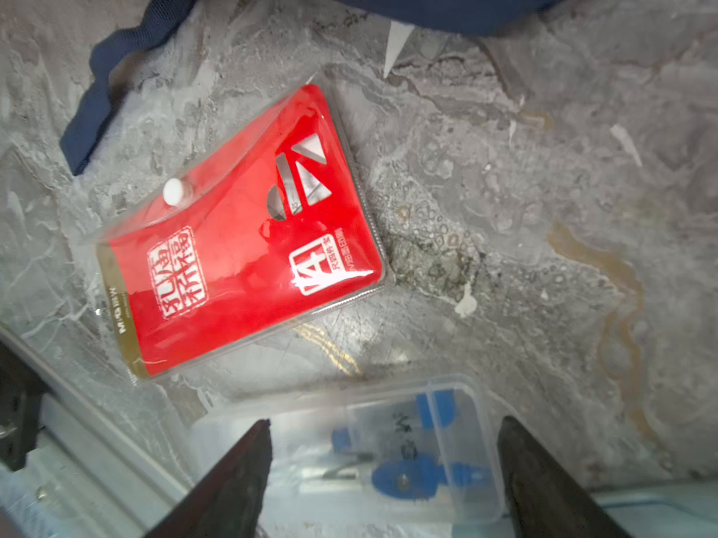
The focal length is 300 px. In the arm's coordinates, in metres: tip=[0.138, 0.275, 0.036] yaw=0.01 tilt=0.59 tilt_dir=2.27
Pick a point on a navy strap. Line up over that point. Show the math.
Navy strap: pixel (131, 36)
Where the gripper would land: (396, 413)
Error right in the picture ≈ -0.147 m
Error up in the picture ≈ 0.161 m
Picture right, in the arm's axes = (cos(yaw), sin(yaw)) = (cos(0.01), sin(0.01)) = (1.000, 0.010)
Picture up, in the arm's axes = (-sin(yaw), cos(yaw)) = (-0.010, 1.000)
Move = error right · picture right + error up · picture up = -0.147 · (1.000, 0.010) + 0.161 · (-0.010, 1.000) = (-0.149, 0.160) m
Target = tip + move = (0.138, 0.275) + (-0.149, 0.160) = (-0.011, 0.435) m
Distance to move = √((-0.149)² + 0.160²) = 0.219 m
Lined up already (within 0.02 m)? 0.219 ≥ 0.02, so no
